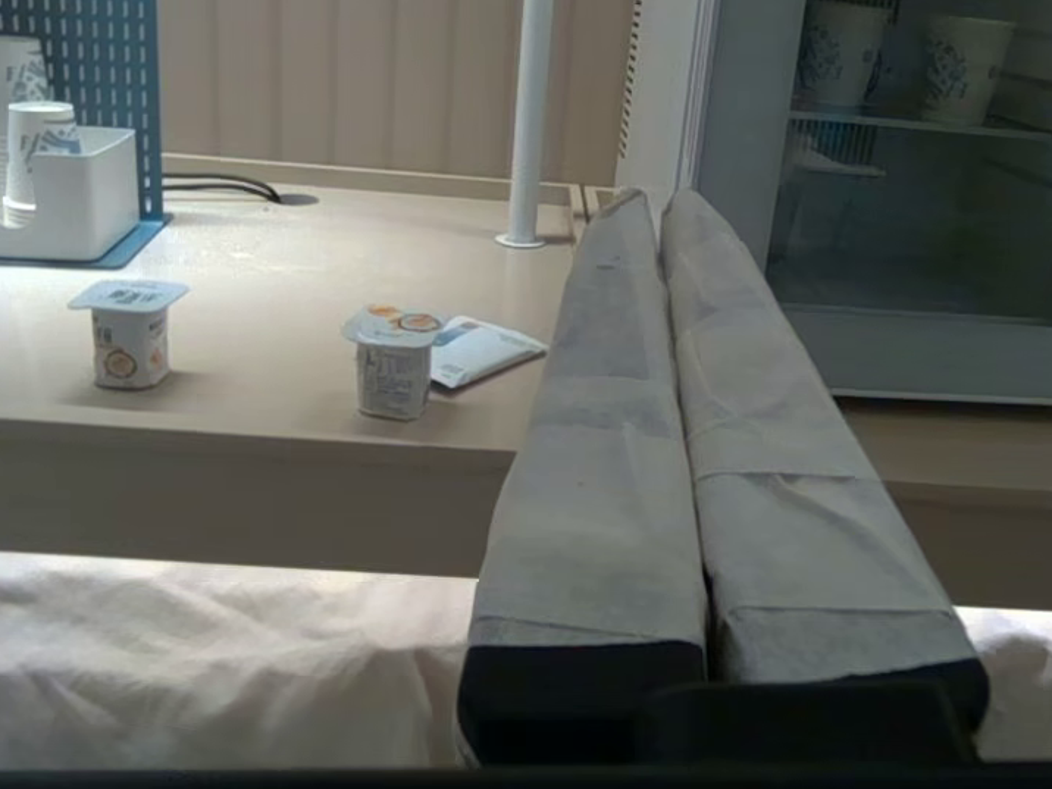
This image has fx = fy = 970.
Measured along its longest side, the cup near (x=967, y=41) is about 9.0 cm.
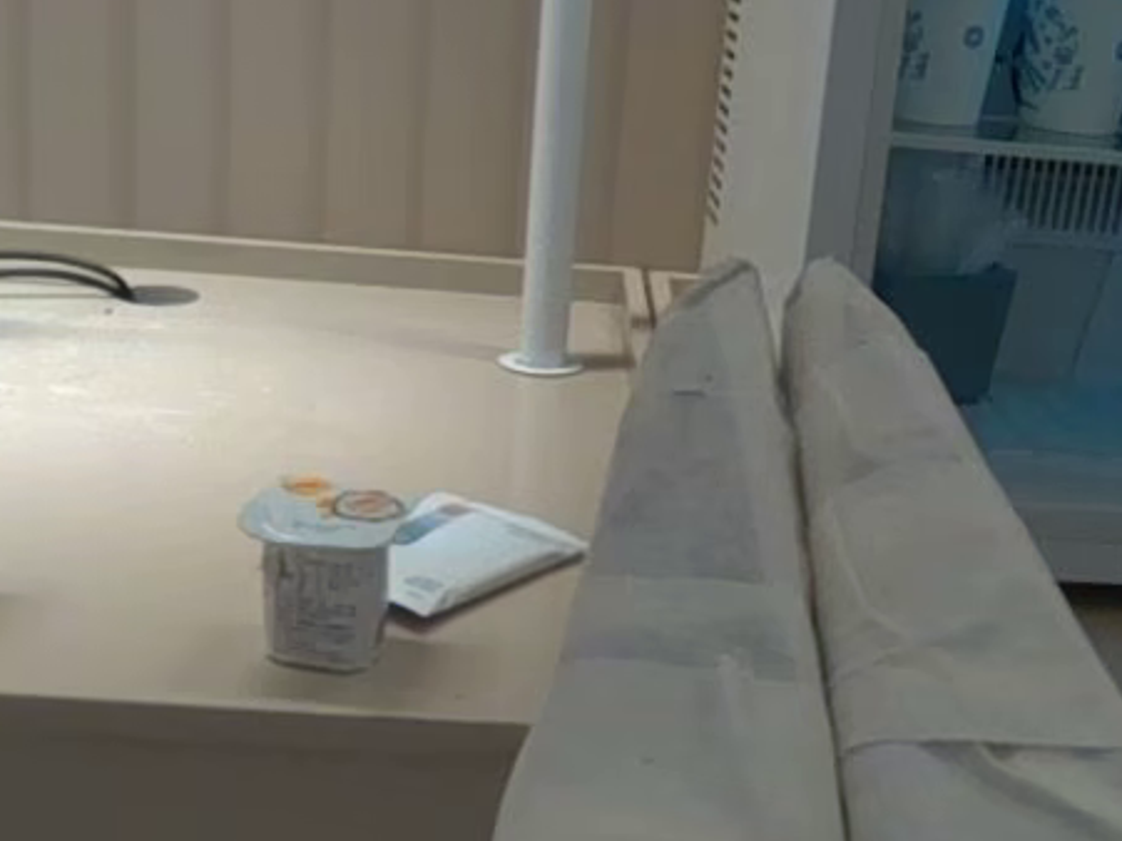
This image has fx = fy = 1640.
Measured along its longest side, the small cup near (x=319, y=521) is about 7.4 cm.
